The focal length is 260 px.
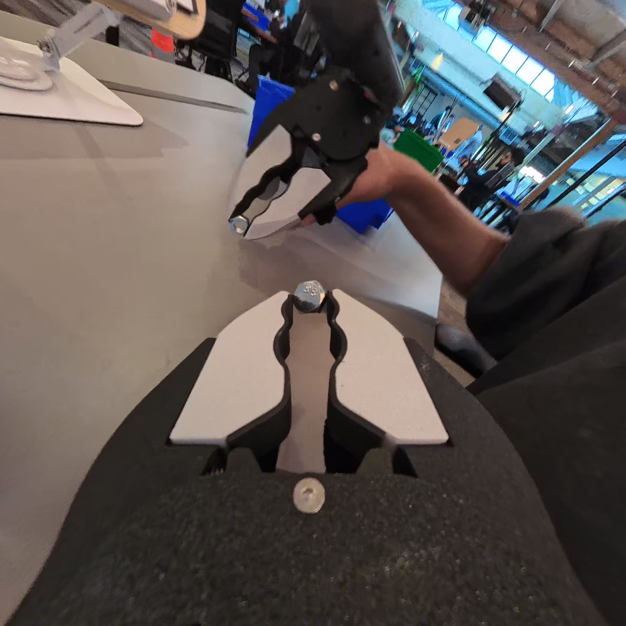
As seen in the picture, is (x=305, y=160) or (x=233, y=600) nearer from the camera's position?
(x=233, y=600)

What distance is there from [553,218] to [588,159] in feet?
24.033

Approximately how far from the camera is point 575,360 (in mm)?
217

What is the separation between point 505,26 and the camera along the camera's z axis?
4.622m

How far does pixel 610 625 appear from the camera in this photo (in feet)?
0.444

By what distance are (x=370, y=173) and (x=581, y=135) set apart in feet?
24.927

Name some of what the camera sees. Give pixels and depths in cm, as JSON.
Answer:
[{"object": "bolt", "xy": [309, 295], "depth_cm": 13.3}]

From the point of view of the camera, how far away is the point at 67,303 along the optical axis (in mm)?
166

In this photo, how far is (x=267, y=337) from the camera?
94 millimetres

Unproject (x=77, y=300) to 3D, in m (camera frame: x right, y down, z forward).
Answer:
(-0.152, -0.008, 0.170)

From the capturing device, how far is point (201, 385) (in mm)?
75

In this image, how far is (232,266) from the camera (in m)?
0.262

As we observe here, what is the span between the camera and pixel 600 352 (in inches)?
8.11

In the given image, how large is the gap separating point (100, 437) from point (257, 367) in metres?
0.114

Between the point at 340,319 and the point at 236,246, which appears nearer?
the point at 340,319

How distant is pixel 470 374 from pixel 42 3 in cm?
416.7

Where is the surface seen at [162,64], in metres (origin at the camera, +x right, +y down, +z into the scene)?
(-0.315, -0.521, 0.550)

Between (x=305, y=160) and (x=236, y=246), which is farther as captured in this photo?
(x=236, y=246)
